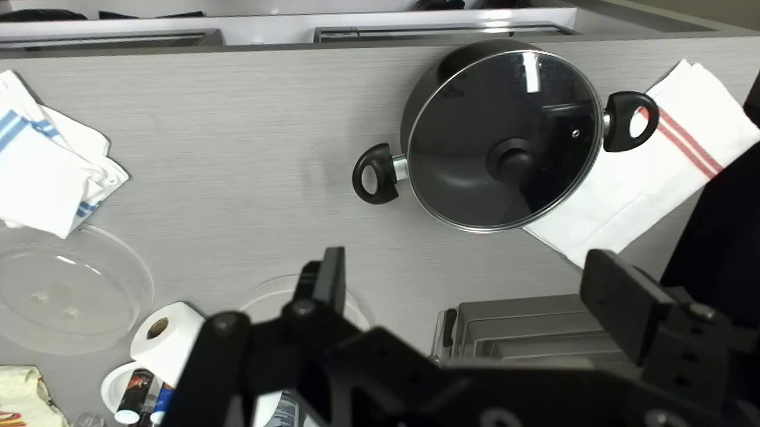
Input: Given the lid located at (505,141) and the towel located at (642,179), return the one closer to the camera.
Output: lid
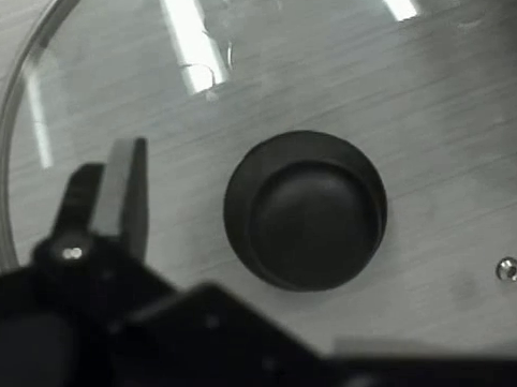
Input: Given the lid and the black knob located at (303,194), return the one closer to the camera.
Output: black knob
